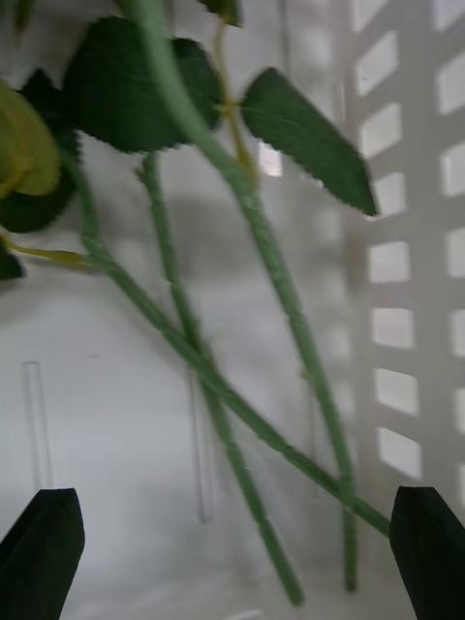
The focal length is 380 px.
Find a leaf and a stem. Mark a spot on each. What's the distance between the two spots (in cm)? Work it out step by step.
Leaf: at (273, 110), depth ≈ 16.1 cm
Stem: at (149, 177), depth ≈ 15.3 cm
Gap in the image plane ≈ 6.0 cm
Depth gap = 16.1 − 15.3 = 0.8 cm
Distance = √(gap in the image plane² + depth gap²) = √(6.0² + 0.8²) = 6.1 cm
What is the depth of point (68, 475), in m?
0.146
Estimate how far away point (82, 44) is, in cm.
14.2
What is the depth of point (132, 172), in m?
0.150
